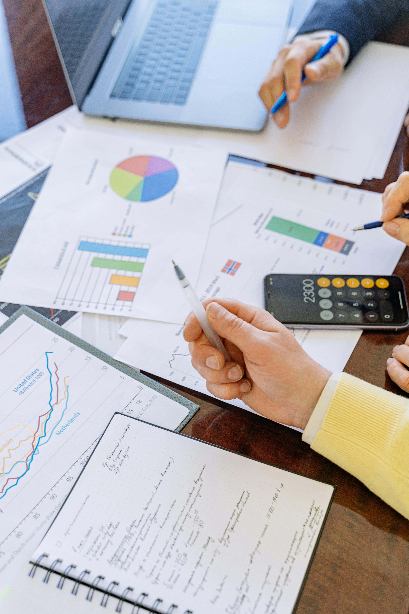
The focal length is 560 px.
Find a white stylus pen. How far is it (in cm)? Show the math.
Location: (200, 312)
Edge pixels: (173, 260), (225, 360)
Span in the image = sqrt((225 - 173)^2 + (360 - 260)^2) = 113 px
Real span ≈ 11.0 cm
Depth = focal length * real span / span in the image = 560 * 11.0 / 113 = 54.5 cm
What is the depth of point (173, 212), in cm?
71.1
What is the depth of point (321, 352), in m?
0.598
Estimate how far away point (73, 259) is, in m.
0.679
